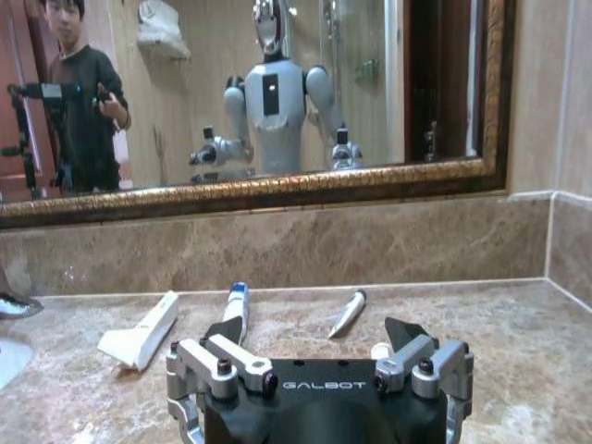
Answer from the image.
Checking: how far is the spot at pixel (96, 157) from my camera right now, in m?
1.57 meters
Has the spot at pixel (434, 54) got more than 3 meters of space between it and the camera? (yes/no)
no
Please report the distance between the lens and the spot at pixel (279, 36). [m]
1.34 meters
